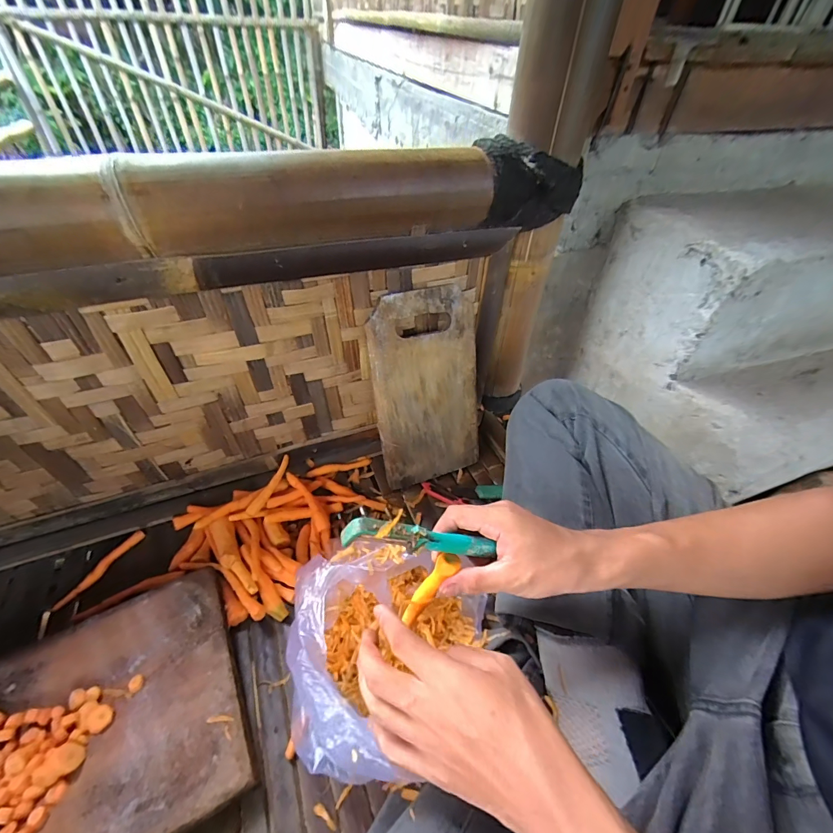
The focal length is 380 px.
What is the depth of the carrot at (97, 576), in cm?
50.1
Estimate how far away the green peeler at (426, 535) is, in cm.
28.9
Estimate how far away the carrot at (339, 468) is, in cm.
61.9
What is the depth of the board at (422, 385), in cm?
54.9
